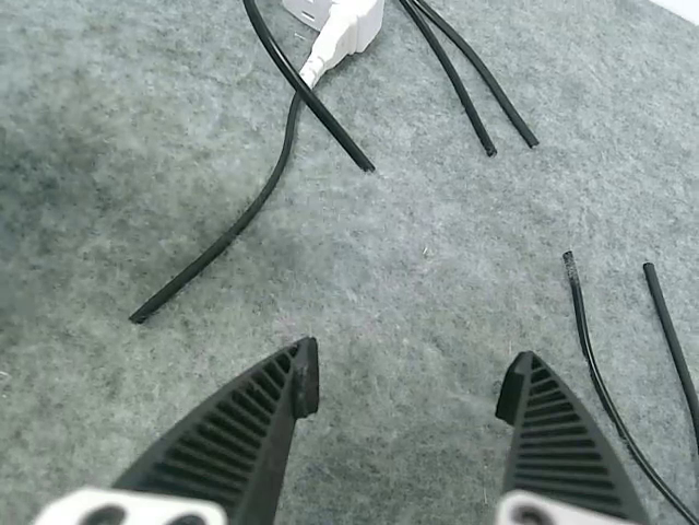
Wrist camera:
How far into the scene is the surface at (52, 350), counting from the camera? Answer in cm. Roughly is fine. roughly 15 cm
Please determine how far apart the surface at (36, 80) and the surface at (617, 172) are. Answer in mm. roughly 260 mm
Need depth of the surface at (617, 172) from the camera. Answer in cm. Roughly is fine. roughly 25 cm
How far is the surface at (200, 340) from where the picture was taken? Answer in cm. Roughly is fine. roughly 16 cm
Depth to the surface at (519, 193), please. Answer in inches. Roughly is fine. roughly 9 in
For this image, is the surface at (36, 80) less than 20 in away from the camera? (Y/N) Y
